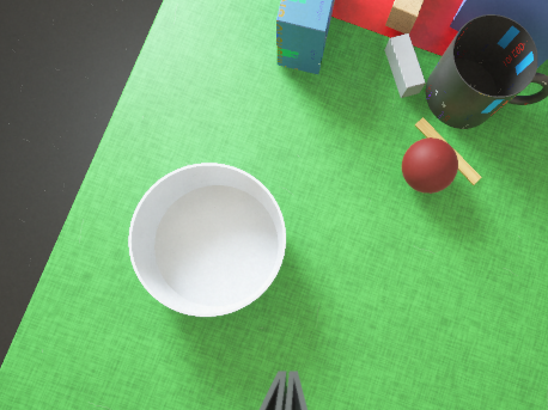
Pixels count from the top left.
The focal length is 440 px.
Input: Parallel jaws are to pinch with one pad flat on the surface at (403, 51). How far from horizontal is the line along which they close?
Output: 90 degrees
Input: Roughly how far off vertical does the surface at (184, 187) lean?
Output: 9 degrees
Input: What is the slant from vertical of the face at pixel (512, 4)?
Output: 0 degrees
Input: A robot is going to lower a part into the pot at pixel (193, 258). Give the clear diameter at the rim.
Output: 5.5 inches
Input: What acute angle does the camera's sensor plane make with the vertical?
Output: 78 degrees
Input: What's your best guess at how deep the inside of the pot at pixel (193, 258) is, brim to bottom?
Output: 2.2 inches
